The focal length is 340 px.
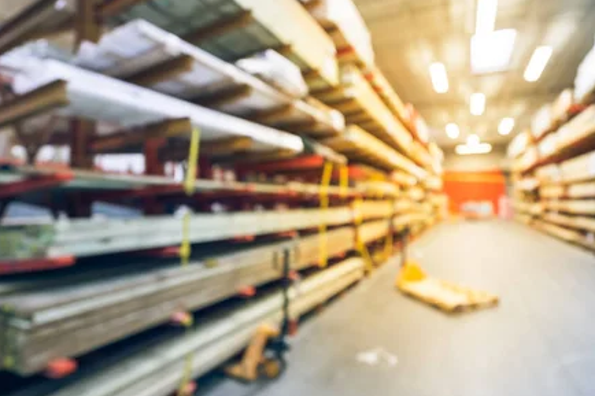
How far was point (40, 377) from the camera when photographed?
2.37m

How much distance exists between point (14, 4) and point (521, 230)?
1642cm

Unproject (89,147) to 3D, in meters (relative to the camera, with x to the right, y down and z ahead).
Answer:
(-1.69, -0.43, 2.92)

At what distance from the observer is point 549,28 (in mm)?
7753

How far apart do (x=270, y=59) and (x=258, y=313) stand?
90.5 inches

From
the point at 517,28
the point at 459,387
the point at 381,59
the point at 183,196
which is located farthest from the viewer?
the point at 381,59

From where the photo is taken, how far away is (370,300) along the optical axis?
15.9 ft

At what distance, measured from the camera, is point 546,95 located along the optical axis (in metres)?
12.7

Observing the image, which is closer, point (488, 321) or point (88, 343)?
point (88, 343)

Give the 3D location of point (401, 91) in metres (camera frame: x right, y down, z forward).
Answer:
(4.18, -4.30, 12.93)

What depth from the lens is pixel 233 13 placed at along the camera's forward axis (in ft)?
8.42

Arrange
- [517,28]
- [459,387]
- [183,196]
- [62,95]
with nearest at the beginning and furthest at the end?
[62,95] < [459,387] < [183,196] < [517,28]

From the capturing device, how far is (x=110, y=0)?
2432 mm

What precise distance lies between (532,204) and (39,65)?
59.7 ft

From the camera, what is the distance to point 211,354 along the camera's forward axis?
2.72 m

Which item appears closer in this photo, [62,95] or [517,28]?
[62,95]

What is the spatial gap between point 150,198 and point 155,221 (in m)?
0.62

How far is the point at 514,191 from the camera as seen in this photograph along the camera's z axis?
20.5 m

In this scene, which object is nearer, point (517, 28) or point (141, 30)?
point (141, 30)

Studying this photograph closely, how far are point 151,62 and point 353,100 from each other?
2895 mm

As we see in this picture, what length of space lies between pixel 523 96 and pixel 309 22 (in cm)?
1341

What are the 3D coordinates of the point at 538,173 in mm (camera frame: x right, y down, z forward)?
(9868, -1021, 12865)

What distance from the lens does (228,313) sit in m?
3.20
